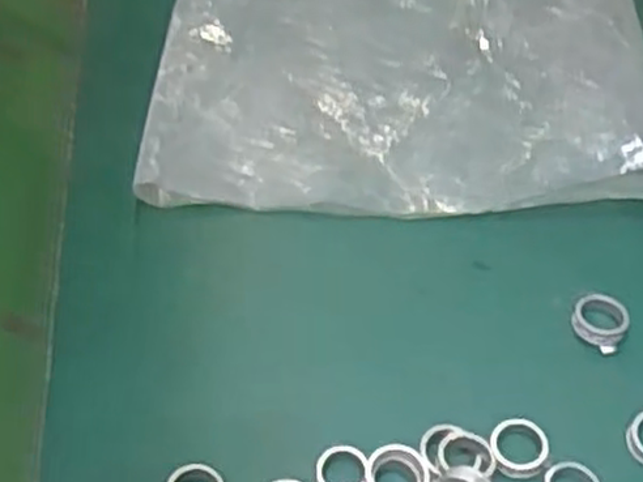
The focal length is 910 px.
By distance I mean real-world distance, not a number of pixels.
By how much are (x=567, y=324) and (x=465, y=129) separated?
13.1cm

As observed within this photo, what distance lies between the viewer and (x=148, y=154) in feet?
1.67

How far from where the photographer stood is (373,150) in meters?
0.54

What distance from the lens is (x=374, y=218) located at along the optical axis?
503 millimetres

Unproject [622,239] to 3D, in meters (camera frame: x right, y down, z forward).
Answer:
(0.161, -0.001, 0.489)

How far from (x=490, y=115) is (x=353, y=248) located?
11.4 centimetres

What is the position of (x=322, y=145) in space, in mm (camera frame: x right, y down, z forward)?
(0, -56, 536)

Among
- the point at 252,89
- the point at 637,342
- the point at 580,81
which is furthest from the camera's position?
the point at 252,89

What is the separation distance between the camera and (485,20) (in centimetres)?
56.7

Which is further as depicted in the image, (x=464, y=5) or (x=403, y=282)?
(x=464, y=5)

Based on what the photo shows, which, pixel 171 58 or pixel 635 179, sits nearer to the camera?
pixel 635 179

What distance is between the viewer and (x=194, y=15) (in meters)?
0.60

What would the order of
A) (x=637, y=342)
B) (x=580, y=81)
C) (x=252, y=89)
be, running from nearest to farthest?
(x=637, y=342)
(x=580, y=81)
(x=252, y=89)

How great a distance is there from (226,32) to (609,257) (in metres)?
0.28

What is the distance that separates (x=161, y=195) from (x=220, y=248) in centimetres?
4.6

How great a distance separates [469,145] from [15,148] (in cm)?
142.0

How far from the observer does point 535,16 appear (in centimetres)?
55.8

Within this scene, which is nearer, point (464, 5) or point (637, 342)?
point (637, 342)

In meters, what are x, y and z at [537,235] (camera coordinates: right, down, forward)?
(0.117, -0.003, 0.493)

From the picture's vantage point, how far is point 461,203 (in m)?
0.50

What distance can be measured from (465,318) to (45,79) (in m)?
1.52

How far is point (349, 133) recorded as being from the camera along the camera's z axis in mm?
543

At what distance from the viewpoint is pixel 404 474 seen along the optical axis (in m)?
0.41
